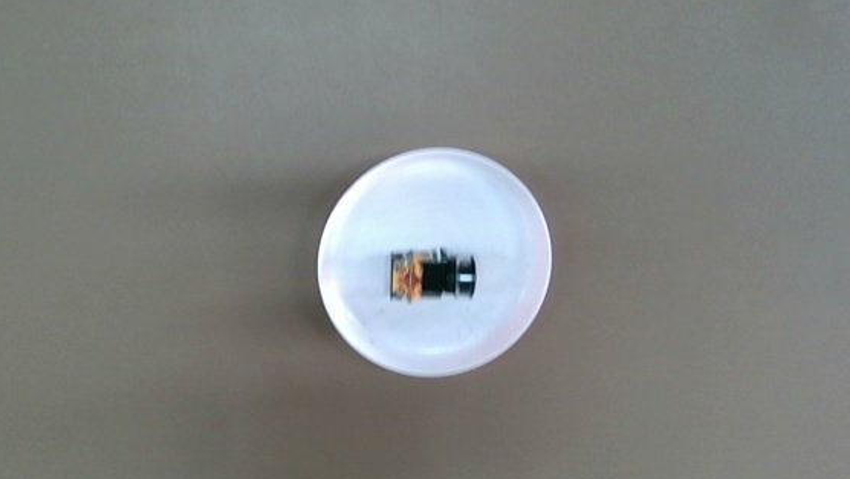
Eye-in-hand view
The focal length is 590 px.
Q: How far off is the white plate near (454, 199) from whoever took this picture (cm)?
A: It's about 47.0 cm away.
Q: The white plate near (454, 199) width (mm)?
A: I'd estimate 185 mm.
